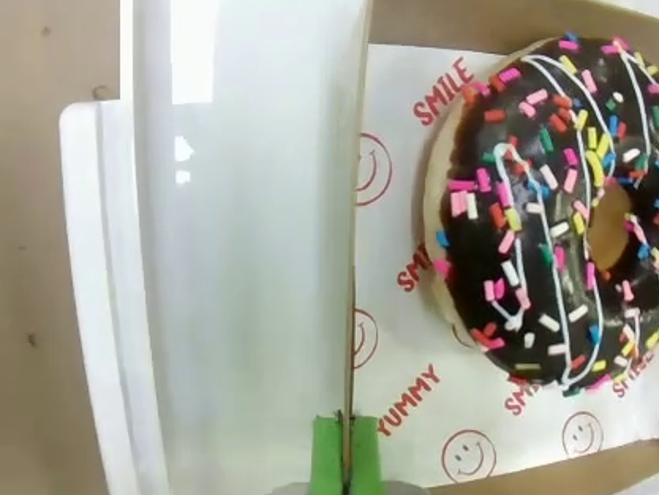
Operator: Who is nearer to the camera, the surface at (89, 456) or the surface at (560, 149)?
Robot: The surface at (560, 149), I think.
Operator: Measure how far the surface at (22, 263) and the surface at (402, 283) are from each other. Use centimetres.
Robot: Best guess: 12.0 centimetres.
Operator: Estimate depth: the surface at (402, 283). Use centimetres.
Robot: Close to 17.8 centimetres.
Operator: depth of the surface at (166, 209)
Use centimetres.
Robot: Its depth is about 15.8 centimetres.
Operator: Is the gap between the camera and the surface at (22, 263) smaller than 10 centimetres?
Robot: no
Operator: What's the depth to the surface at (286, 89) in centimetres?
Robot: Approximately 15.8 centimetres.
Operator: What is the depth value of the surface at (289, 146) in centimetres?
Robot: Close to 16.2 centimetres.
